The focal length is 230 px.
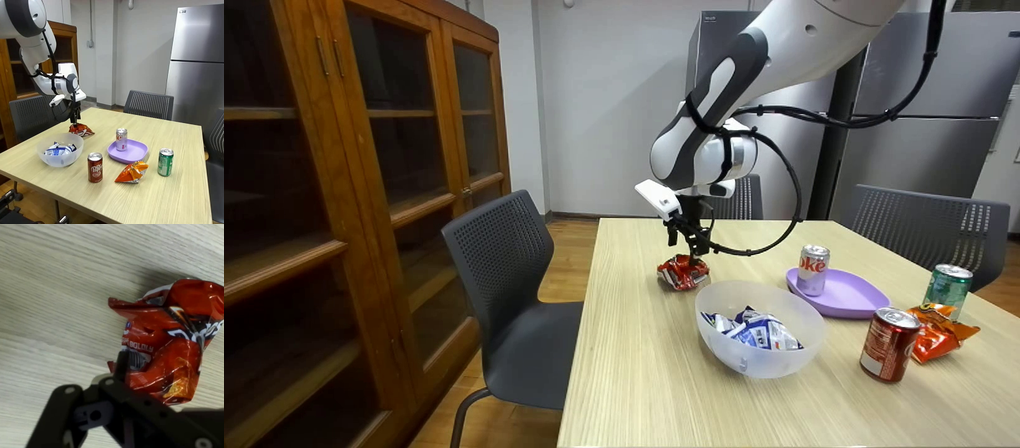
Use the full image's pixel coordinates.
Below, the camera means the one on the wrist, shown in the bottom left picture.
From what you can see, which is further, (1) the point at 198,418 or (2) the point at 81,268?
(2) the point at 81,268

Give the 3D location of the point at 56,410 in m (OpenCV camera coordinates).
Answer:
(-0.022, 0.030, 0.098)

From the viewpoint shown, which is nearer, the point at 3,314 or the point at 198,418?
the point at 198,418

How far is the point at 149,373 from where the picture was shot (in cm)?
18.6

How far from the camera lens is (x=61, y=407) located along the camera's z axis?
0.099 m

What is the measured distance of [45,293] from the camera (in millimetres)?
212

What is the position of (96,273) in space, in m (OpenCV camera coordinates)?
(-0.014, -0.056, 0.205)

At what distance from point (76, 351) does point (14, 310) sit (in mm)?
66

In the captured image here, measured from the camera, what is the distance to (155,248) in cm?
19.7

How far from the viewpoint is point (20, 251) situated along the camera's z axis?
7.76 inches

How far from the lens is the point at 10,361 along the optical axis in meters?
0.239

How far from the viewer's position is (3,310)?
0.217m

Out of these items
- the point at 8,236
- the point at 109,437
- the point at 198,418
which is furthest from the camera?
the point at 109,437

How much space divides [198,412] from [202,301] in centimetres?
9.9

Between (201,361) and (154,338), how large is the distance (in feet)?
0.140

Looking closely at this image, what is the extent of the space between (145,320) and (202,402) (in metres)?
0.167

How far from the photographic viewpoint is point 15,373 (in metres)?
0.244

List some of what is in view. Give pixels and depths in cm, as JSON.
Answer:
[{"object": "red bag", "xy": [177, 338], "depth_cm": 17.0}]
